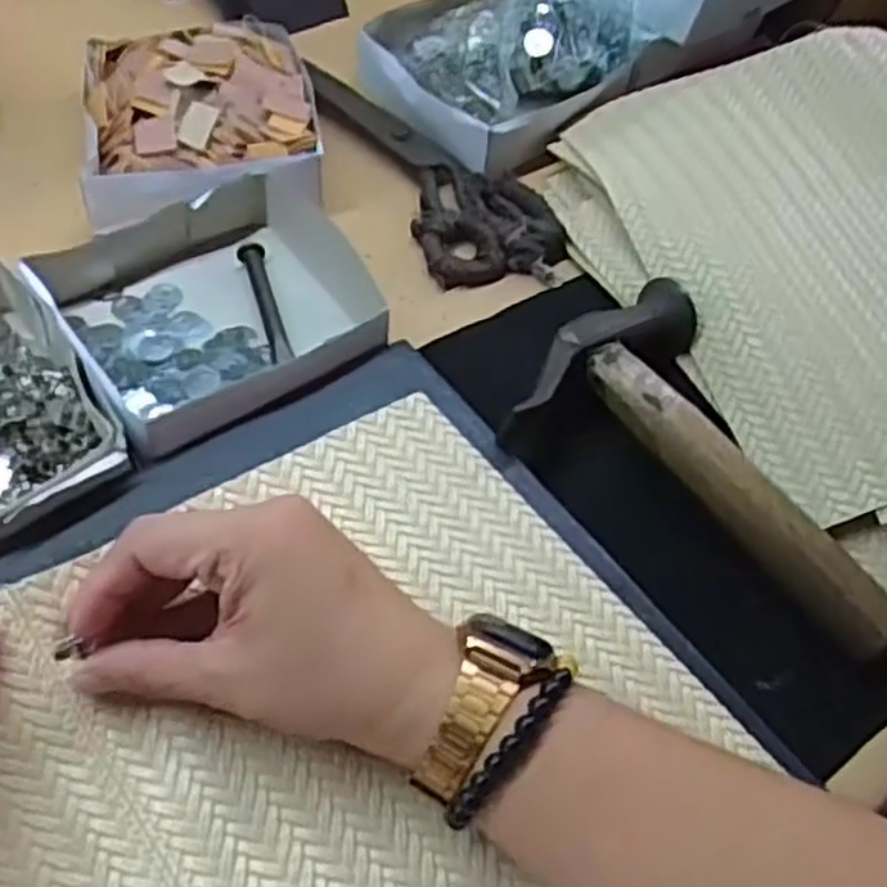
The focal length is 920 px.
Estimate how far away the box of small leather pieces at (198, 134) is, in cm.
52.6
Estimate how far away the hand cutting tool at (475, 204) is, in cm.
54.5
